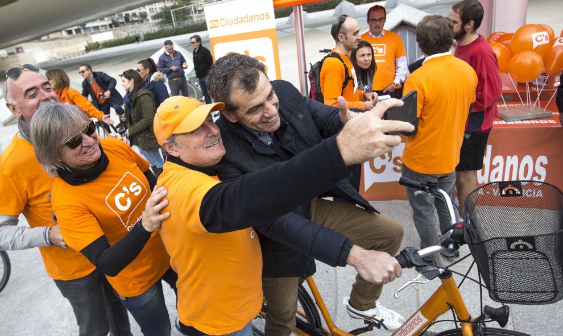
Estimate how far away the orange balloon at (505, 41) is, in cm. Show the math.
Edges: (511, 32), (507, 47)
Physical size: about 20.4 cm
Size in pixels = sqrt((511 - 507)^2 + (47 - 32)^2) = 16 px
Focal length: about 360 px
Depth = focal length * physical size / size in pixels = 360 * 20.4 / 16 = 459.0 cm
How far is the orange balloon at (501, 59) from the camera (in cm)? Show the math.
Edges: (495, 42), (507, 72)
Physical size: about 38.9 cm
Size in pixels = sqrt((507 - 495)^2 + (72 - 42)^2) = 32 px
Depth = focal length * physical size / size in pixels = 360 * 38.9 / 32 = 437.6 cm
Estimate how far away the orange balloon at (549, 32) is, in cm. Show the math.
Edges: (539, 23), (553, 40)
Physical size: about 27.4 cm
Size in pixels = sqrt((553 - 539)^2 + (40 - 23)^2) = 22 px
Depth = focal length * physical size / size in pixels = 360 * 27.4 / 22 = 448.4 cm
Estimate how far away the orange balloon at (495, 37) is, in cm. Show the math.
Edges: (489, 41), (502, 31)
Physical size: about 24.0 cm
Size in pixels = sqrt((502 - 489)^2 + (41 - 31)^2) = 16 px
Depth = focal length * physical size / size in pixels = 360 * 24.0 / 16 = 540.0 cm
